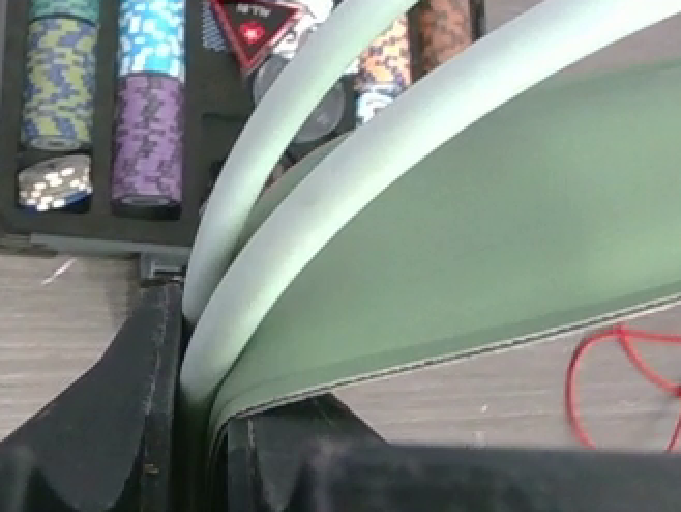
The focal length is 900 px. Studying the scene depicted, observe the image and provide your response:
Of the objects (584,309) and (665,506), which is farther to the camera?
(584,309)

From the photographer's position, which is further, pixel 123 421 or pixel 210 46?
pixel 210 46

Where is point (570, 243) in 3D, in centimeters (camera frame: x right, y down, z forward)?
(2.3, -0.1, 9.7)

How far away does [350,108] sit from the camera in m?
0.566

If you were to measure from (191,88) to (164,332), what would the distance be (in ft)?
1.408

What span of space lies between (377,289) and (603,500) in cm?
6.0

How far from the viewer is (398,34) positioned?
57.7 centimetres

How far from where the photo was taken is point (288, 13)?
54.9 cm

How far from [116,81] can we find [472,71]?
1.424ft

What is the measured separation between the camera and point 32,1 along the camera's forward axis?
0.471 m

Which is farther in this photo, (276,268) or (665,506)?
(276,268)

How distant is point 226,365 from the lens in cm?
9.6

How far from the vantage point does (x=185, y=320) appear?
0.357 ft

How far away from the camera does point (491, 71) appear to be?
0.085 metres

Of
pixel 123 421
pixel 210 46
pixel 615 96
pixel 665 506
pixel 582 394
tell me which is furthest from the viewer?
pixel 582 394

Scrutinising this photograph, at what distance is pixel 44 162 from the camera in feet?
1.522

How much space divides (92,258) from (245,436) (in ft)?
1.506

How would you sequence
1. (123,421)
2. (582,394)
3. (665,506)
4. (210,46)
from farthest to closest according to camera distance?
(582,394), (210,46), (123,421), (665,506)

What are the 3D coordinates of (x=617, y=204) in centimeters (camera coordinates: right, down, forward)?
(2.8, -0.6, 9.8)

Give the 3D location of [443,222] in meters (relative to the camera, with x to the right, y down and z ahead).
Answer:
(0.011, -0.004, 0.099)

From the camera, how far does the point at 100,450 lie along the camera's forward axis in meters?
0.077

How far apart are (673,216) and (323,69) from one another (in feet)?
0.133
